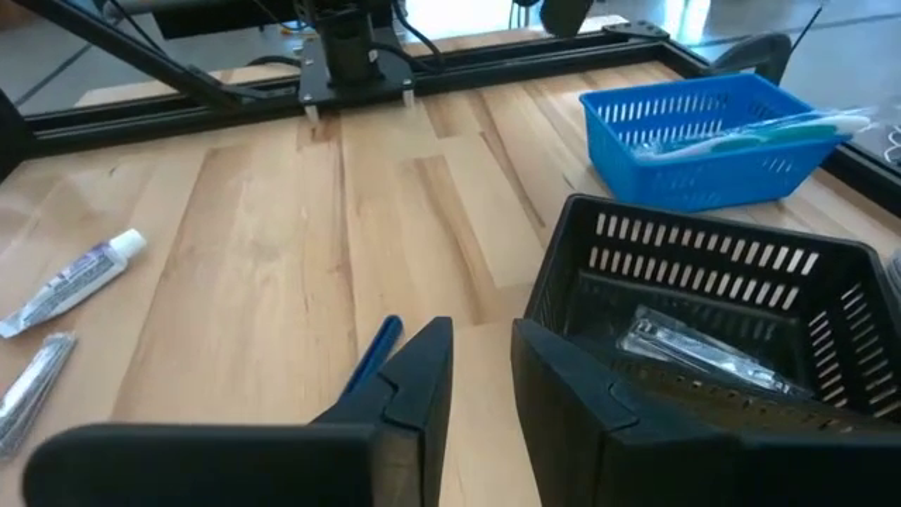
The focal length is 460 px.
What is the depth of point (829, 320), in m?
0.237
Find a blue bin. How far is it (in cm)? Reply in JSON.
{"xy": [680, 110], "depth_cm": 40.3}
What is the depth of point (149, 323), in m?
0.298
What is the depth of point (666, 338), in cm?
25.3
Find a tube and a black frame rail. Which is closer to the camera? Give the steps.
Tube: at (102, 265), depth ≈ 31.8 cm
Black frame rail: at (207, 104), depth ≈ 47.9 cm
Compare the depths: 31.8 < 47.9
Closer to the camera: tube
